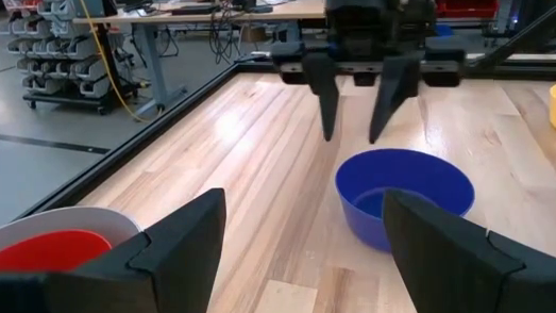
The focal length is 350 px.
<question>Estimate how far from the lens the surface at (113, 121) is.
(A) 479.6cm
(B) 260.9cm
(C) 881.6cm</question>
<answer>B</answer>
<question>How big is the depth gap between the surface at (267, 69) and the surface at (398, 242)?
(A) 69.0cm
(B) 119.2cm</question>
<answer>A</answer>
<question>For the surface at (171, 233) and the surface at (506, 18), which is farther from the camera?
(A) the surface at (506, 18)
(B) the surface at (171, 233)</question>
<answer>A</answer>
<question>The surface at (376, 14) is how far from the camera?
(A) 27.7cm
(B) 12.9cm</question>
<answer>A</answer>
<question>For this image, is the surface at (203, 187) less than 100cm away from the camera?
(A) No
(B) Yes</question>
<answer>B</answer>
